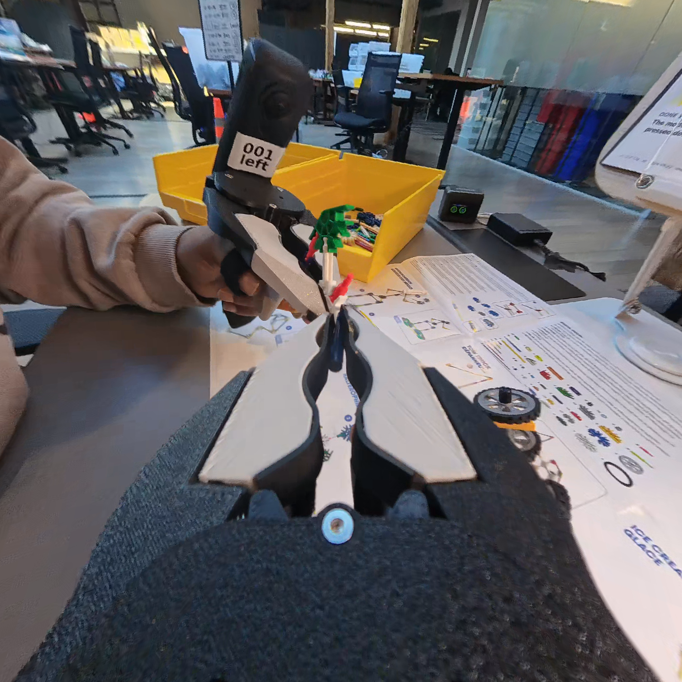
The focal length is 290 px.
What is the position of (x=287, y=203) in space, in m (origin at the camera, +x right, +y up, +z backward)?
(-0.043, 0.111, -0.232)

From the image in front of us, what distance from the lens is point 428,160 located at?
411.5 centimetres

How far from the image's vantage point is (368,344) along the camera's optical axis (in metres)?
0.107

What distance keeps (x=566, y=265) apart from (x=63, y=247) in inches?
27.36

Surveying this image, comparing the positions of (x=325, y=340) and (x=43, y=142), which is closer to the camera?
(x=325, y=340)

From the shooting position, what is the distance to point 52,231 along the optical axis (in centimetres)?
28.1

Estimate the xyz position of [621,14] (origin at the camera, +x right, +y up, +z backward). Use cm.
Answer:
(290.9, 338.7, -296.4)

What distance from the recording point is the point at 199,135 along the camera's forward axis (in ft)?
8.580

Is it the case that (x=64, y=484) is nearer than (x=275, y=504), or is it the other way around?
(x=275, y=504)

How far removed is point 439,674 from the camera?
3.7 cm

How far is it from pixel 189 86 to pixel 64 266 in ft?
10.001

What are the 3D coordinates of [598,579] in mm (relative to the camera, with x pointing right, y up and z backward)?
(157, -146, -175)

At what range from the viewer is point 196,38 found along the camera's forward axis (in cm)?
208.8

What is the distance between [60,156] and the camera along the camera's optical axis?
10.244 feet

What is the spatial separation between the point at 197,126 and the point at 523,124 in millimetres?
4561

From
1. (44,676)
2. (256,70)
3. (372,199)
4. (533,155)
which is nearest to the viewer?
(44,676)

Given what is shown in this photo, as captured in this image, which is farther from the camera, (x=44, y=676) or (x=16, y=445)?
(x=16, y=445)

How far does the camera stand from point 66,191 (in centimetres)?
30.7

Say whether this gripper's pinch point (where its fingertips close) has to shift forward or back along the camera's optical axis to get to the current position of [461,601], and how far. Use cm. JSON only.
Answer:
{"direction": "back", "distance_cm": 11.0}

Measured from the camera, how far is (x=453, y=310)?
37.3 centimetres

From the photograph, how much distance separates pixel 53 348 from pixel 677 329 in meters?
0.728

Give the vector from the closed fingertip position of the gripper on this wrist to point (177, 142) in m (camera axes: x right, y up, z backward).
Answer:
(-2.253, 2.723, -3.788)

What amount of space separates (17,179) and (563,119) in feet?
17.879

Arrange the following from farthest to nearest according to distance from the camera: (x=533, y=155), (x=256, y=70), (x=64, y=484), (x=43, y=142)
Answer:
(x=533, y=155) → (x=43, y=142) → (x=64, y=484) → (x=256, y=70)

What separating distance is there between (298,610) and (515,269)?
541mm

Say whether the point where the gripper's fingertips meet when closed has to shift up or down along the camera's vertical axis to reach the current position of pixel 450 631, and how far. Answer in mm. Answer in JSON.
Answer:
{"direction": "down", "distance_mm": 55}

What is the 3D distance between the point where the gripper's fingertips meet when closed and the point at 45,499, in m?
0.236
